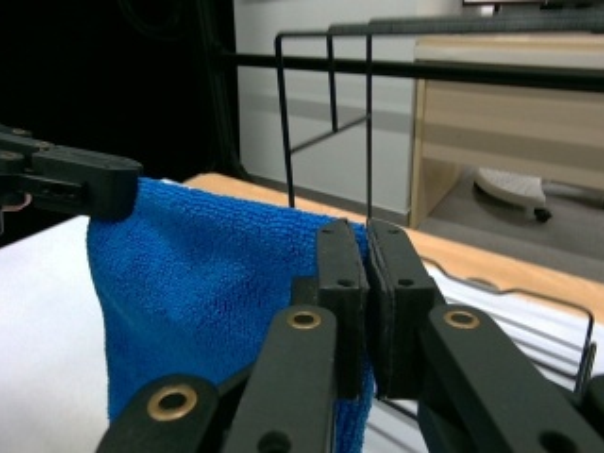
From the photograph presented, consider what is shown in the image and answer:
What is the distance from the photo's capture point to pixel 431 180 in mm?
1727

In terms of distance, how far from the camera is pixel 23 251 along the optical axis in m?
0.563

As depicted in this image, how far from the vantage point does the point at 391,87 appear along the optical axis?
1.458m

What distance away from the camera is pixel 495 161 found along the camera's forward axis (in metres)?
1.387

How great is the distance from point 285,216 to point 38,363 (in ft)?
1.222

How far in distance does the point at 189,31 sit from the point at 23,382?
145.1cm

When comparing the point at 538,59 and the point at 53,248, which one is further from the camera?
the point at 538,59

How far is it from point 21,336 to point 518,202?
5.820 feet

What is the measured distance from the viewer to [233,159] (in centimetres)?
183.2

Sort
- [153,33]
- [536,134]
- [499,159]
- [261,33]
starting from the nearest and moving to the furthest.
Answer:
1. [536,134]
2. [499,159]
3. [153,33]
4. [261,33]

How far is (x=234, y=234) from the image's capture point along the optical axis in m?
0.148

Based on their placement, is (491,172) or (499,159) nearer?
(499,159)

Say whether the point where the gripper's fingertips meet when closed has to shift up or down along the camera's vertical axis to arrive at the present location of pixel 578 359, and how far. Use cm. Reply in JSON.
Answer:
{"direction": "down", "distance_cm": 10.7}

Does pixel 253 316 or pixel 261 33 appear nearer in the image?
pixel 253 316

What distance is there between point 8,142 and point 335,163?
5.275 feet

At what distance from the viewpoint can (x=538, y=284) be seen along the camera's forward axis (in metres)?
0.452

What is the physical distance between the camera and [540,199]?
165.1 centimetres

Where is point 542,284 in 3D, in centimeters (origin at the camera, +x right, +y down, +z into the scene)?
(27.4, 6.5, 45.2)

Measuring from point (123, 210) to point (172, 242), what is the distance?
0.097 feet

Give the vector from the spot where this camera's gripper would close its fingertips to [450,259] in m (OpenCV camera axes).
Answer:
(0.172, 0.035, 0.392)

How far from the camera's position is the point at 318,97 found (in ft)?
5.452

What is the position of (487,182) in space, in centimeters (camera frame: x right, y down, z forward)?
(83.5, -19.9, 179.8)

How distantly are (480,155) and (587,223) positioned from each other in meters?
0.636

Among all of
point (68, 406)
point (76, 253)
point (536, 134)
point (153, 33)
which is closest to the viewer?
point (68, 406)

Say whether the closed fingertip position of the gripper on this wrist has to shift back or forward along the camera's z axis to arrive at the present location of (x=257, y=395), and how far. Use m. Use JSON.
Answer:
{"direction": "back", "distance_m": 0.062}

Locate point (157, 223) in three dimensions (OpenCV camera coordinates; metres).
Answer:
(-0.060, -0.001, 0.175)

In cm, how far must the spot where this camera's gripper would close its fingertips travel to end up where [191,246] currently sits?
7.8
